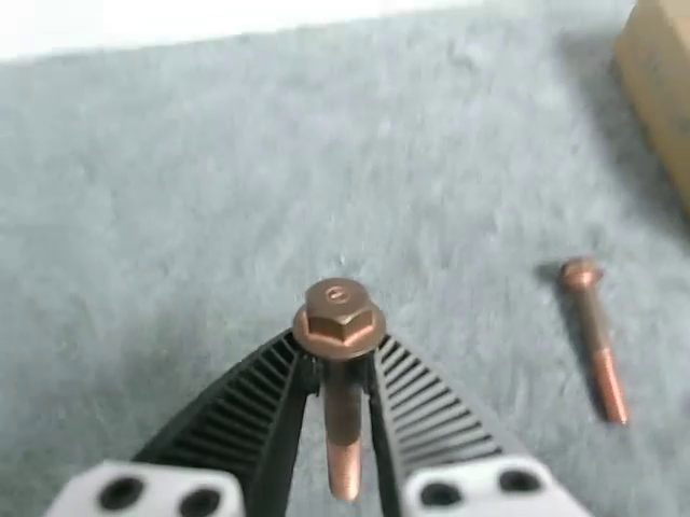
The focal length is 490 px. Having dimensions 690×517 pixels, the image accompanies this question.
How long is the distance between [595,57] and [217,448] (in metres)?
0.38

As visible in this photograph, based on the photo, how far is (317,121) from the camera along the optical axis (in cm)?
33.1

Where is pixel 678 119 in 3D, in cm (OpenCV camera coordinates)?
(19.1, -8.0, 27.9)

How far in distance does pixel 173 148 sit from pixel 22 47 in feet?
0.56

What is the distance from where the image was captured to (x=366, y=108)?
1.100 ft

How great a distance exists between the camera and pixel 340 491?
16.4cm

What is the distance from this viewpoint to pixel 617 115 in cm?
32.1

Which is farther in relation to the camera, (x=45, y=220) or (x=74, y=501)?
(x=45, y=220)

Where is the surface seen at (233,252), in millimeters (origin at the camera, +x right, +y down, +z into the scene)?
(-63, -3, 275)

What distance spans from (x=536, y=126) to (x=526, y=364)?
0.541 feet

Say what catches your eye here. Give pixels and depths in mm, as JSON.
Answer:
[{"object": "copper hex-head bolt", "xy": [340, 322], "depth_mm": 110}]

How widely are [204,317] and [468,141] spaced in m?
0.20

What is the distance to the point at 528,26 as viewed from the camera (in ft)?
1.22

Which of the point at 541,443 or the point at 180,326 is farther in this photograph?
the point at 180,326

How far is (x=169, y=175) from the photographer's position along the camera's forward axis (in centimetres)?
30.9

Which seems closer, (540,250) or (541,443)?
(541,443)

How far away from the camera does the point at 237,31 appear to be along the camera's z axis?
38.4 centimetres

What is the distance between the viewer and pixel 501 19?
37.8cm
